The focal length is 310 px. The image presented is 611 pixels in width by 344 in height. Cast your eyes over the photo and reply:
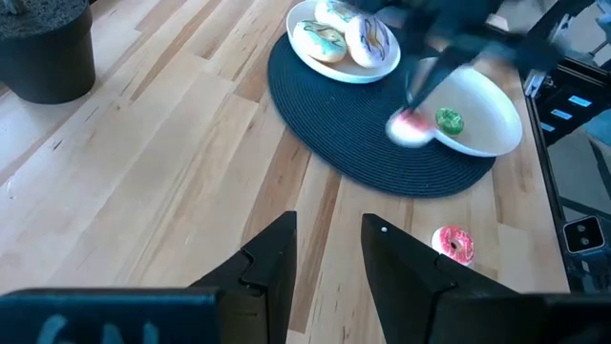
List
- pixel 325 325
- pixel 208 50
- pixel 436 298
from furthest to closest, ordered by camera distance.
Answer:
1. pixel 208 50
2. pixel 325 325
3. pixel 436 298

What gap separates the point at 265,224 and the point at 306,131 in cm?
14.2

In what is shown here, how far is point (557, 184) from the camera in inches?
19.29

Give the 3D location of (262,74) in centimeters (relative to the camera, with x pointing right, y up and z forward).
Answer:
(-6.6, 14.7, 45.1)

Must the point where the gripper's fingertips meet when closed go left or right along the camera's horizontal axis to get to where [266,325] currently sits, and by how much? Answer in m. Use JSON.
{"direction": "left", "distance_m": 0.017}

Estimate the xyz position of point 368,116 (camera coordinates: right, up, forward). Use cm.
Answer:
(8.9, 8.7, 45.6)

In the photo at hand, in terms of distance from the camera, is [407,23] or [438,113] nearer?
[407,23]

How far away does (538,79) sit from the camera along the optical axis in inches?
23.69

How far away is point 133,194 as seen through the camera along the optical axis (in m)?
0.312

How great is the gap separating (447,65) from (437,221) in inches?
7.92

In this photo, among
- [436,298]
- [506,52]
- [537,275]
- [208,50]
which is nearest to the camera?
[436,298]

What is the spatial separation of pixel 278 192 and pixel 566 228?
396mm

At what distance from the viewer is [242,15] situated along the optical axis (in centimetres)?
51.2

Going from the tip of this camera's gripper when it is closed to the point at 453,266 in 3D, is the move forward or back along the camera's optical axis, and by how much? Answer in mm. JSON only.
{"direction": "back", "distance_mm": 40}

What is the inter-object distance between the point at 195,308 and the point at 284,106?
40.6cm

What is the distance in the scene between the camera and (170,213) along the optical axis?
0.312 meters

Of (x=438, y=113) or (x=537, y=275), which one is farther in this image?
(x=438, y=113)

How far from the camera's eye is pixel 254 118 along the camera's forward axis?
15.92 inches

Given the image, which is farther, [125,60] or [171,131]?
[125,60]

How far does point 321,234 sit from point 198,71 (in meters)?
0.277

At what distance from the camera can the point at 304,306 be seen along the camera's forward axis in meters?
0.298

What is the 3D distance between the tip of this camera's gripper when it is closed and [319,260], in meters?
0.228

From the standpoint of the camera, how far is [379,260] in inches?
3.49

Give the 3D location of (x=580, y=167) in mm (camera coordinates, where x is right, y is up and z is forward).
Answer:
(1718, 47, 1924)

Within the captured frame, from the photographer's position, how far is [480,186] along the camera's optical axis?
1.450 feet

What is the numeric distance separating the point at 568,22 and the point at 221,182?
2.277 ft

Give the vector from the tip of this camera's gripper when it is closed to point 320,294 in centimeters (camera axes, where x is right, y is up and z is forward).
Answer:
(0.3, -10.0, 19.9)
